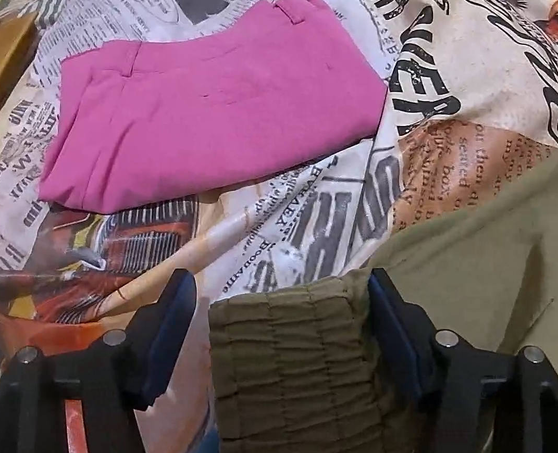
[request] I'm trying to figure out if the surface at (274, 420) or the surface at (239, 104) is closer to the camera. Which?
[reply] The surface at (274, 420)
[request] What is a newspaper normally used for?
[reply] Reading the news
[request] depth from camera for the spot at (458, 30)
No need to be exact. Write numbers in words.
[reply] Seven inches
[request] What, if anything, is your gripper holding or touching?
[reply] It appears to be touching a piece of olive-green fabric.
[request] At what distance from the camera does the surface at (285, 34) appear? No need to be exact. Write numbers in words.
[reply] Nine inches
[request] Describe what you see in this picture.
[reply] A bright pink piece of cloth and an olive-green fabric item with a ribbed section lie on a surface covered with printed, newspaper-like material, with dark gripper parts at the bottom.
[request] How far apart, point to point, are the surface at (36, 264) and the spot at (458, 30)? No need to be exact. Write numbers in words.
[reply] Thirteen inches
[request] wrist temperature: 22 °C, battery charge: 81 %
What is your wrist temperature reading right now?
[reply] My wrist temperature reads 22 °C.
